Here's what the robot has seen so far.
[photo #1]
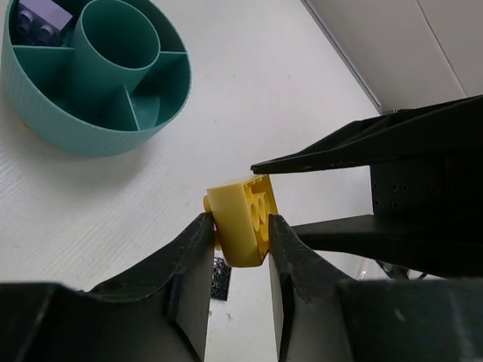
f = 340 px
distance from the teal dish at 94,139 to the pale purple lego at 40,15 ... 10.0 centimeters
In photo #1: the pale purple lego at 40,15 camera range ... 26.4 centimeters
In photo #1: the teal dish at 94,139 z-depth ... 29.0 centimeters
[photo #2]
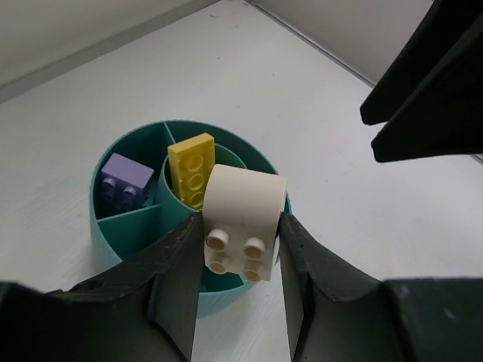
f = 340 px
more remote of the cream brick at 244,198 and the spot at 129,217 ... The spot at 129,217
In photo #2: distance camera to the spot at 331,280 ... 7.5 centimeters
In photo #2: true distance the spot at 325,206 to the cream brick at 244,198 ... 30.5 centimeters
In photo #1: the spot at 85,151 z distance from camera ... 31.8 centimeters
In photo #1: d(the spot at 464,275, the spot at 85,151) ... 30.5 centimeters
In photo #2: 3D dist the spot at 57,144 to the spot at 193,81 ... 19.8 centimeters
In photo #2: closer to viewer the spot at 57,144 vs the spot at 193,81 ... The spot at 57,144
